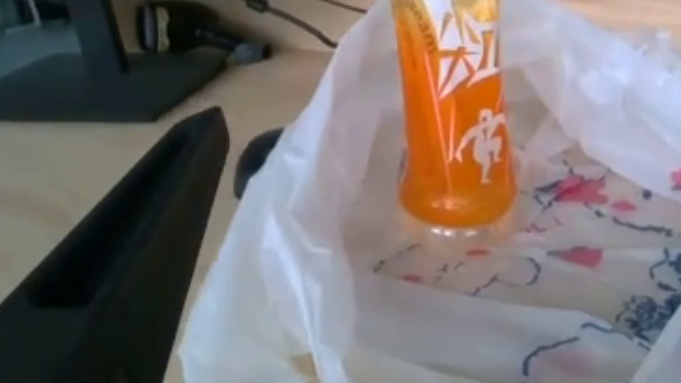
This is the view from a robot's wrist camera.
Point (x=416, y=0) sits 28.4 cm from the camera.
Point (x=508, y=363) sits 26.1 cm from the camera.
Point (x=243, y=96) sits 62.2 cm from the camera.
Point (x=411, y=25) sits 29.3 cm from the camera.
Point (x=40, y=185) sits 49.9 cm from the camera.
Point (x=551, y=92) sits 40.4 cm from the camera.
